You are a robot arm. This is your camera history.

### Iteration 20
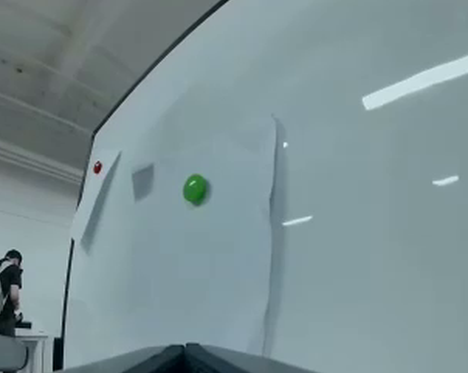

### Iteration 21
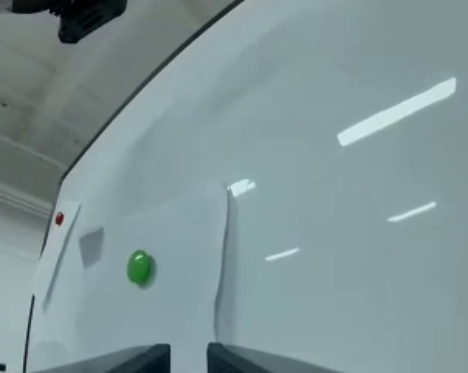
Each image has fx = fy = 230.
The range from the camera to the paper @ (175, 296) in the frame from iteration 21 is 0.15 m.
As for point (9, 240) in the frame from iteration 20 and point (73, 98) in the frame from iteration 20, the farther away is point (73, 98) in the frame from iteration 20.
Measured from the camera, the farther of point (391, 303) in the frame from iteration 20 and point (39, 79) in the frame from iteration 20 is point (39, 79) in the frame from iteration 20.
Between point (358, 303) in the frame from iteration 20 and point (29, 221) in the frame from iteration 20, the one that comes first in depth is point (358, 303) in the frame from iteration 20.
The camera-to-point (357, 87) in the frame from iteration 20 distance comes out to 0.17 m.
